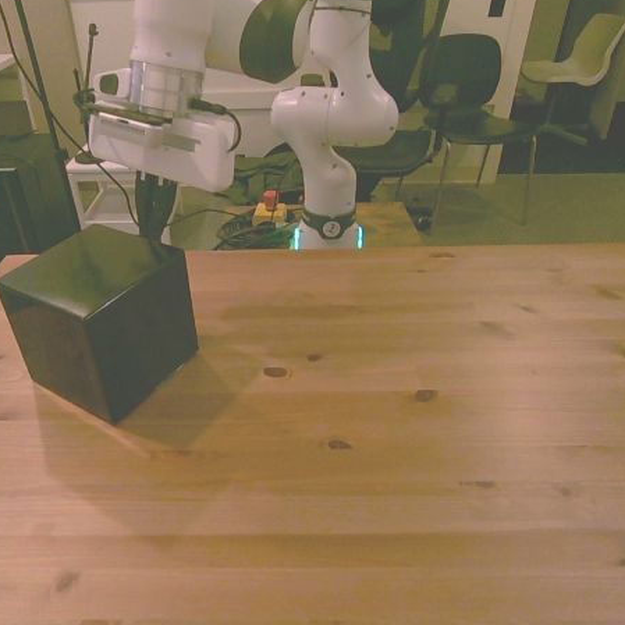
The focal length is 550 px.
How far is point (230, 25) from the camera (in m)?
0.629
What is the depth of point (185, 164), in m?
0.634
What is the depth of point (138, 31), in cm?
59.5
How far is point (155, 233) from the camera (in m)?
0.697
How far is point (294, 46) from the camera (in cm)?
63.0
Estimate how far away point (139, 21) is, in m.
0.586
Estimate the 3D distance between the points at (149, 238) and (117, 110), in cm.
15.9
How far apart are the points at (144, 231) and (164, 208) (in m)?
0.043
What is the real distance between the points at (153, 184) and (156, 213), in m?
0.036
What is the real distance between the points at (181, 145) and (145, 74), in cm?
8.5
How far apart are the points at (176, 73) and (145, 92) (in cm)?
4.0
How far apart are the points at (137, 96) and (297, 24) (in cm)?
20.0
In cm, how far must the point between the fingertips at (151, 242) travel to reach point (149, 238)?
1.6
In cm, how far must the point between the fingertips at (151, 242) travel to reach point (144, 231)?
2.0
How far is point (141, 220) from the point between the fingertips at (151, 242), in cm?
3.3
